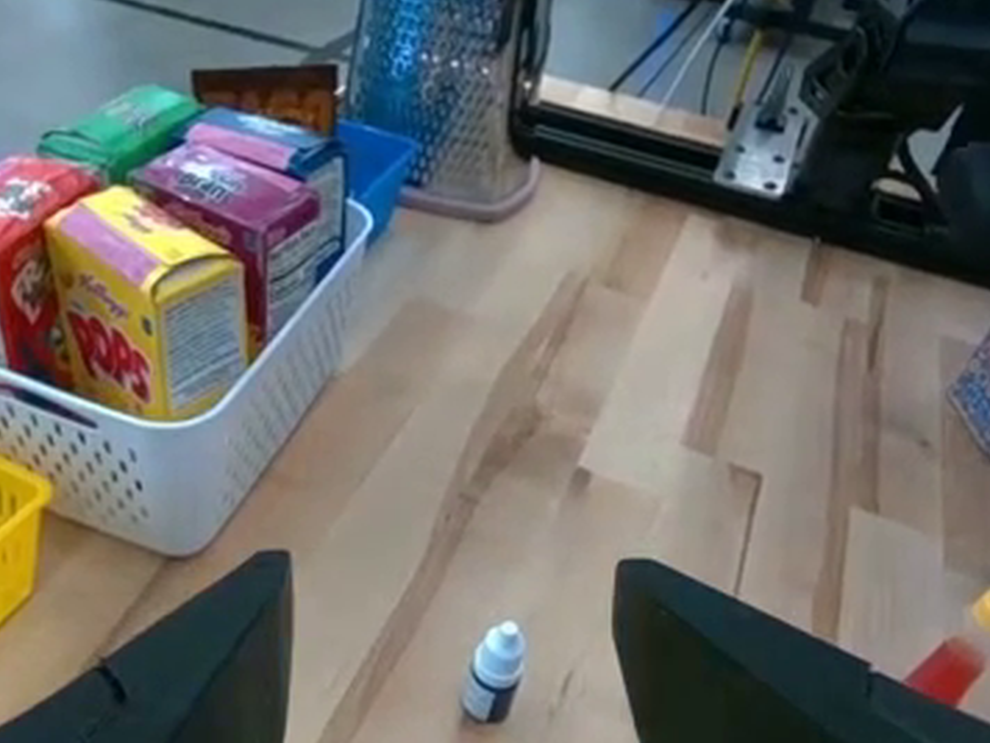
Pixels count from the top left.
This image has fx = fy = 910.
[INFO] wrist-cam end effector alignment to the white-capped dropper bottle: right by 3.2 cm, then down by 13.6 cm
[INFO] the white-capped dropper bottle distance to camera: 32.4 cm
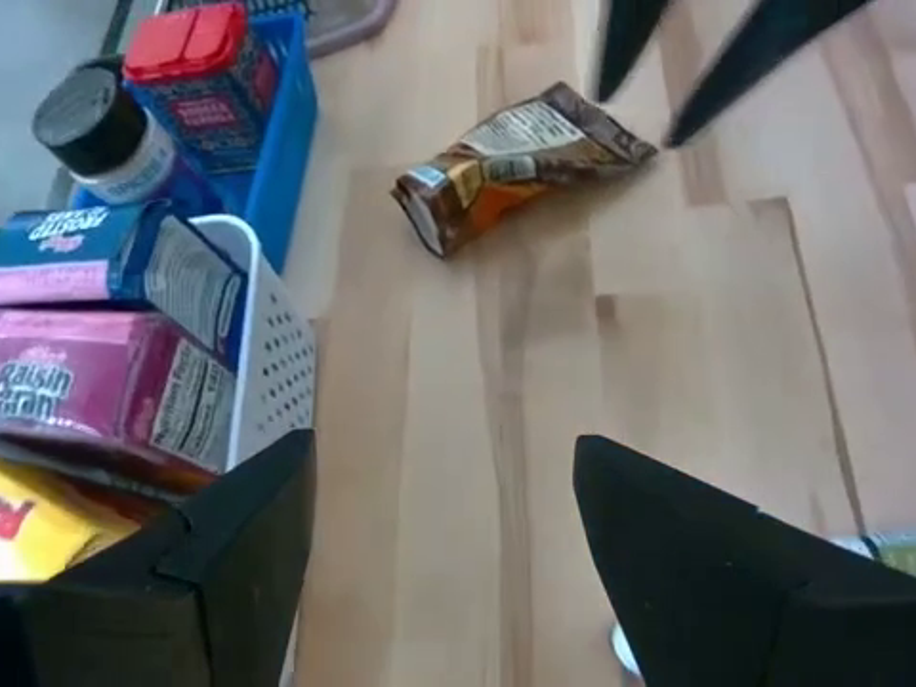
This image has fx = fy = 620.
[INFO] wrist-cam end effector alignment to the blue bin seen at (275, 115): left by 6.9 cm, then up by 6.0 cm
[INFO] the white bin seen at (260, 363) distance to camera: 23.6 cm
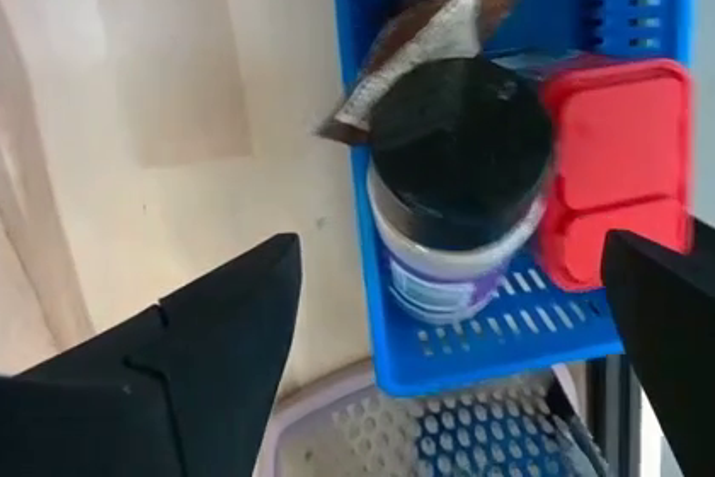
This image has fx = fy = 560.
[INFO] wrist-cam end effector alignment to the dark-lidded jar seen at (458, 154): left by 0.1 cm, then up by 1.5 cm
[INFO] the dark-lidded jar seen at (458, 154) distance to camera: 12.1 cm
